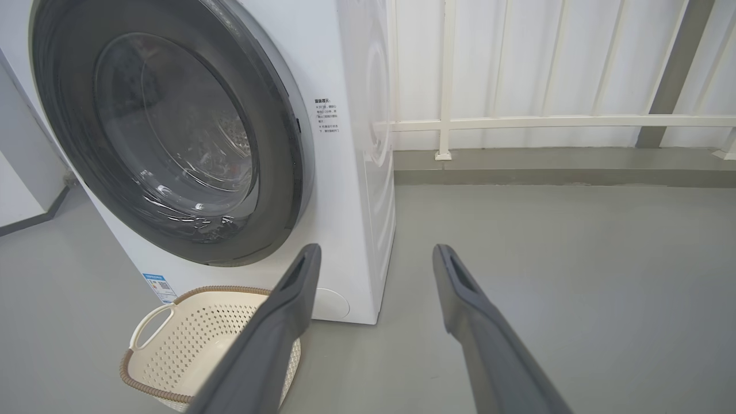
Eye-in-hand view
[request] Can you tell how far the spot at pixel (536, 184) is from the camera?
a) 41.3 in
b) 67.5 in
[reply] a) 41.3 in
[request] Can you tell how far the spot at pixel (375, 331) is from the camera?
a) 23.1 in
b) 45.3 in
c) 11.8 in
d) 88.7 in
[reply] a) 23.1 in
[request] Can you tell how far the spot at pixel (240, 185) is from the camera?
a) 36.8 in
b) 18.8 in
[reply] b) 18.8 in
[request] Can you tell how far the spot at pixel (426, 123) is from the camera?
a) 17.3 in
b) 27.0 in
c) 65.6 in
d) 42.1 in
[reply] d) 42.1 in
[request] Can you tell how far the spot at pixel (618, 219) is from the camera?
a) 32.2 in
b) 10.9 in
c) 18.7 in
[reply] a) 32.2 in
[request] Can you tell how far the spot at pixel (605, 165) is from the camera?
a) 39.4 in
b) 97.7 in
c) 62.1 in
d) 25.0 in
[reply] a) 39.4 in
